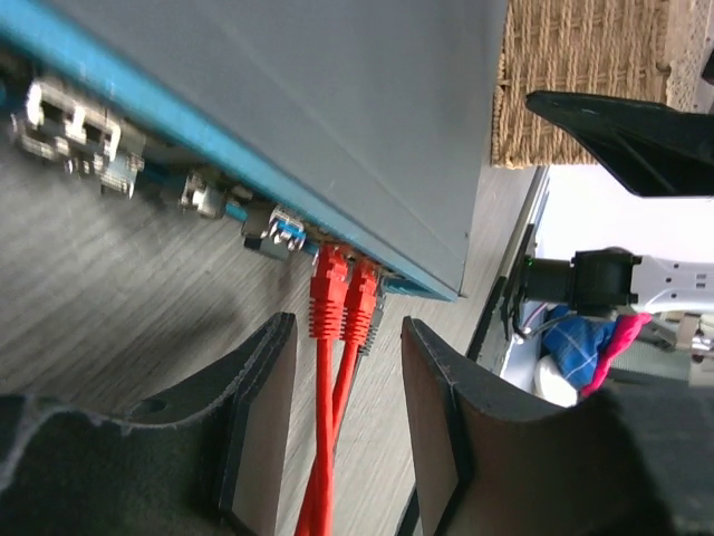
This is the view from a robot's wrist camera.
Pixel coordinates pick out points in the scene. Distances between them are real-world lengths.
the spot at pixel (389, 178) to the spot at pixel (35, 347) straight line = 10.6cm
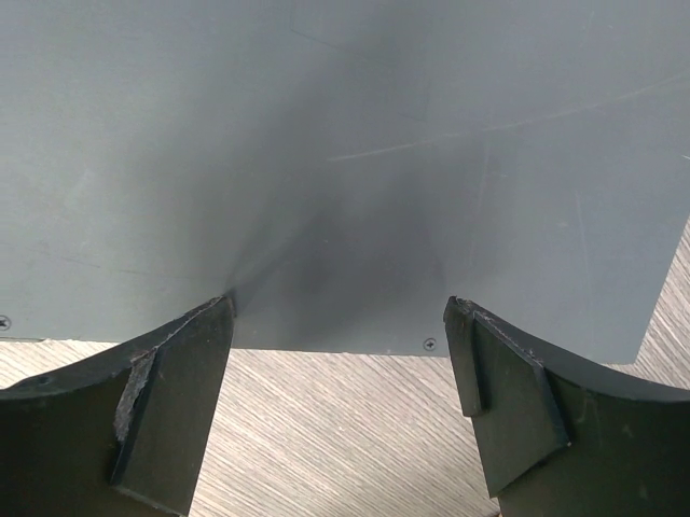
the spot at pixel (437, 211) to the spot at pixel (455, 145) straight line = 2.4cm
